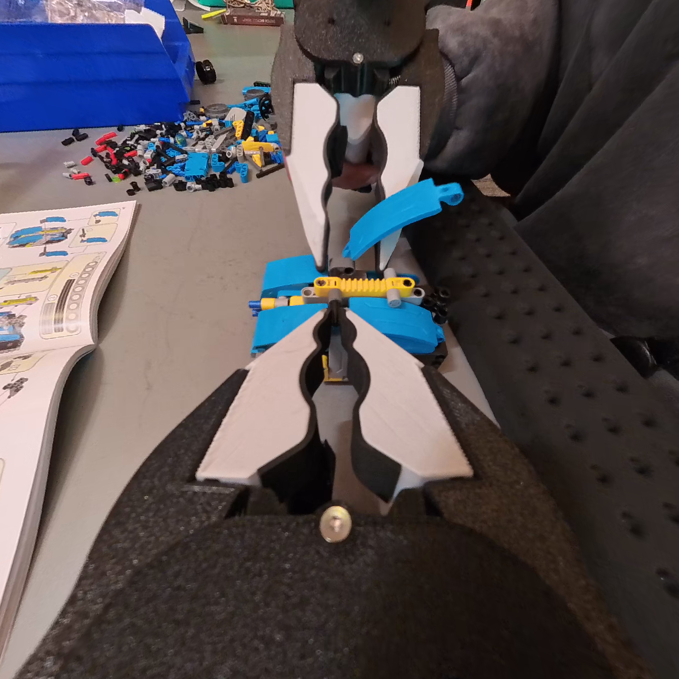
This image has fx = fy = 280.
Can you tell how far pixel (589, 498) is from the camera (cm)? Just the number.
14.1
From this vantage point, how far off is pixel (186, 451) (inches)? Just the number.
2.7
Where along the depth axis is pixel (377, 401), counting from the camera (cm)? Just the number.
8.3
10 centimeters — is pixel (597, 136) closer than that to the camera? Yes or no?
No
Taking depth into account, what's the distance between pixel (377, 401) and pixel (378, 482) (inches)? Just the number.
0.8
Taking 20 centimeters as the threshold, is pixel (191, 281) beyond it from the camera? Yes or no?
Yes
